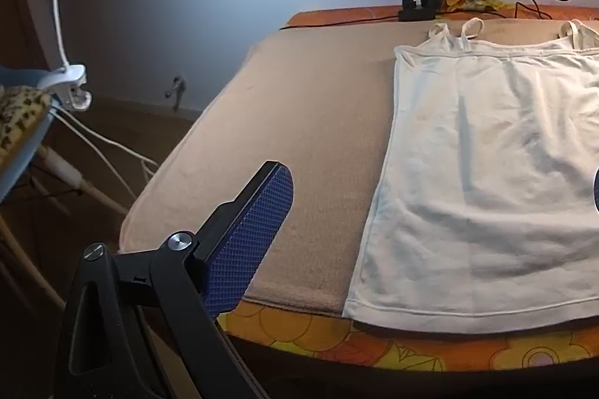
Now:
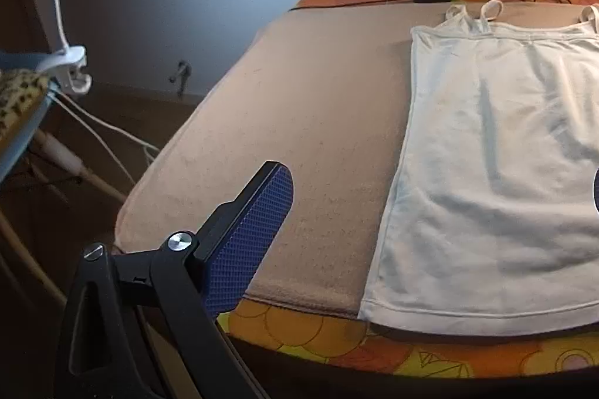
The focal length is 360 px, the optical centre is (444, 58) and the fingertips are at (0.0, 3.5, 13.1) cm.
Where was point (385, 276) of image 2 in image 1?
[367, 278]
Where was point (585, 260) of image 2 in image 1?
[552, 265]
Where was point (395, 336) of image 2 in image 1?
[375, 332]
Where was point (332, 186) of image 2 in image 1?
[320, 196]
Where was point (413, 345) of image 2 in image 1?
[392, 341]
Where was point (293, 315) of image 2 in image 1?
[284, 314]
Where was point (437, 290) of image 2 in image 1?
[413, 291]
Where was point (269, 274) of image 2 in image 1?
[263, 277]
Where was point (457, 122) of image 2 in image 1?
[436, 137]
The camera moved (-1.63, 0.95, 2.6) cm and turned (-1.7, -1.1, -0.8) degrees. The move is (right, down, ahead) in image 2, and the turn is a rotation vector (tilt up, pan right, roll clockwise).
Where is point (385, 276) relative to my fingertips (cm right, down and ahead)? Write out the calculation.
Same point in image 1: (367, 278)
Lens distortion: too large to triangulate
Depth by eye ≈ 22.6 cm
Right of the camera ≈ -4.3 cm
Down from the camera ≈ 15.9 cm
Offset = (right, down, depth) - fingertips = (-4.3, 15.9, 22.6) - (0.0, 3.5, 13.1) = (-4.3, 12.4, 9.5) cm
Between the fingers? no
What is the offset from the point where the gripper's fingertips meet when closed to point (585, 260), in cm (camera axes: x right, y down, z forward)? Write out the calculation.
Same point in image 1: (552, 265)
Lens distortion: too large to triangulate
Depth by eye ≈ 22.8 cm
Right of the camera ≈ 10.8 cm
Down from the camera ≈ 15.4 cm
Offset = (right, down, depth) - fingertips = (10.8, 15.4, 22.8) - (0.0, 3.5, 13.1) = (10.8, 11.9, 9.7) cm
Between the fingers? no
